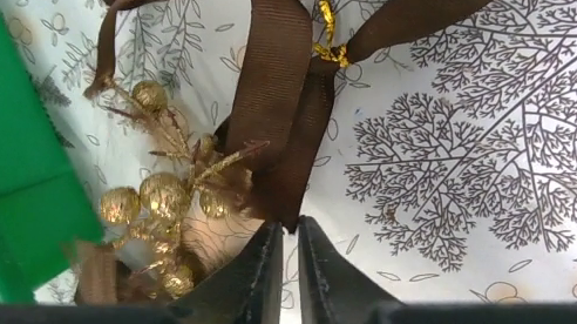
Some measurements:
Query: With axes x right, y down, z forward, give the vector in centimeters that goes from the camera to the small gold ball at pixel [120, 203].
Result: (-6.0, 1.1, 15.9)
